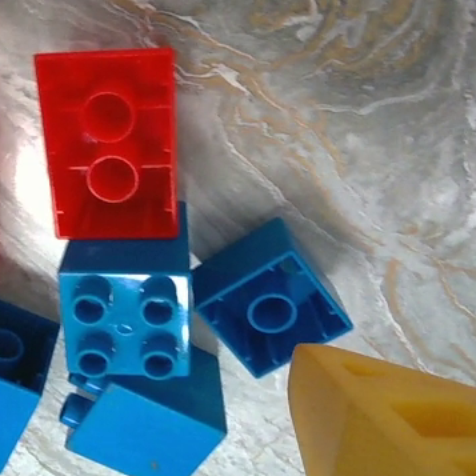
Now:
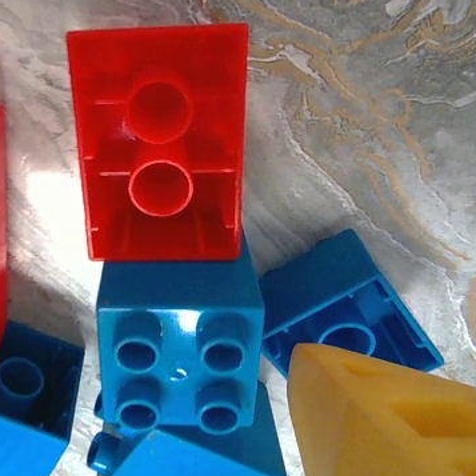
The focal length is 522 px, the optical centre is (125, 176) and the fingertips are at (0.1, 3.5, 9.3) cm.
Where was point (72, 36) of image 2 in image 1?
[38, 58]
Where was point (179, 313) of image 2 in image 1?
[125, 278]
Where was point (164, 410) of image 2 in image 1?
[115, 360]
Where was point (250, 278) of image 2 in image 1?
[184, 251]
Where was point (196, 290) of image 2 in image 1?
[140, 260]
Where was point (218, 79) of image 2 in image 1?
[153, 92]
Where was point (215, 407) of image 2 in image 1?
[154, 355]
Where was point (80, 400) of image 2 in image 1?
[54, 368]
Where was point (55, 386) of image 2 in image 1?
[32, 353]
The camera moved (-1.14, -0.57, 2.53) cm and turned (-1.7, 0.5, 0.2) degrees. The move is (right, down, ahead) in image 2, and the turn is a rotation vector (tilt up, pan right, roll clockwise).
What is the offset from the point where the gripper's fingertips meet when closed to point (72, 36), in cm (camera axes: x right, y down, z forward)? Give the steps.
Match in image 1: (38, 58)
Lens distortion: small
Without the rotation = (38, 58) rotated by (1.7, -0.5, -0.2) degrees = (32, 42)
Shift in x = 32 - 72 = -40 px
Pixels from centre = 32 - 125 = -93 px
Depth = (focal length * move right - pixels from centre * move ahead) / shift = (522 * (-1.14) - (-93) * 2.53) / (-40) = (-595.08 - (-235.29)) / (-40) = -359.79 / (-40) = 9.0 cm
Right of the camera = (x - centre x) * depth / focal length = (72 - 125) * 9.0 / 522 = -0.9 cm
Down from the camera = (y - centre y) * depth / focal length = (36 - 176) * 9.0 / 522 = -2.4 cm
From the fingertips = (right, down, depth) - fingertips = (-0.9, -2.4, 9.0) - (0.1, 3.5, 9.3) = (-1.0, -5.9, -0.3) cm
Between the fingers? no
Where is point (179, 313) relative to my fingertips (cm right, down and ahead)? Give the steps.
Match in image 1: (125, 278)
Lens distortion: small
Without the rotation = (125, 278) rotated by (1.7, -0.5, -0.2) degrees = (121, 262)
Shift in x = 121 - 179 = -58 px
Pixels from centre = 121 - 125 = -4 px
Depth = (focal length * move right - pixels from centre * move ahead) / shift = (522 * (-1.14) - (-4) * 2.53) / (-58) = (-595.08 - (-10.12)) / (-58) = -584.96 / (-58) = 10.1 cm
Right of the camera = (x - centre x) * depth / focal length = (179 - 125) * 10.1 / 522 = 1.0 cm
Down from the camera = (y - centre y) * depth / focal length = (313 - 176) * 10.1 / 522 = 2.7 cm
From the fingertips = (right, down, depth) - fingertips = (1.0, 2.7, 10.1) - (0.1, 3.5, 9.3) = (0.9, -0.8, 0.8) cm
Between the fingers? maybe
